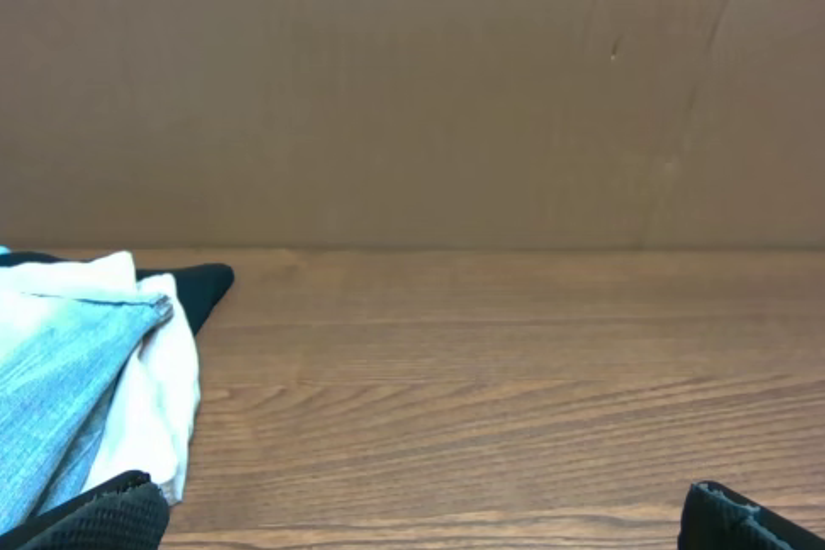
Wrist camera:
to reach the denim located at <7, 342> do the jaws go right? Reply YES or NO. NO
How far is the black garment located at <204, 280> from where the picture was taken, in m? Just the number. 0.495
Forward gap along the approach axis between gripper tips and the denim located at <7, 342>, in m? Just the number. 0.204
How far laterally do the gripper fingers have to travel to be aligned with the black garment located at <204, 280>, in m? Just the number. Use signs: + is left. 0.196
